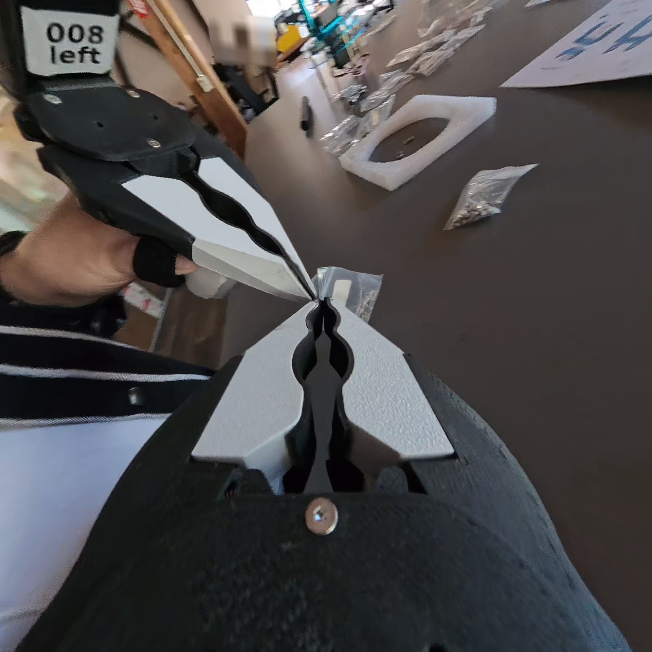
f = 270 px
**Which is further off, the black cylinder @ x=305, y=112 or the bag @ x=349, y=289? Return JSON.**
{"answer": "black cylinder"}

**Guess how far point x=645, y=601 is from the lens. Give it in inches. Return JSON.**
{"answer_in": 3}

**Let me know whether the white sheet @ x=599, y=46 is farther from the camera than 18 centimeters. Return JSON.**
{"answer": true}

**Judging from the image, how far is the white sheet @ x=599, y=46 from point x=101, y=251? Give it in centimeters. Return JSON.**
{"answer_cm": 41}

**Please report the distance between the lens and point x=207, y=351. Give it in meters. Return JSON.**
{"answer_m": 2.19}

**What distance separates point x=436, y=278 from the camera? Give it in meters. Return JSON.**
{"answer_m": 0.19}

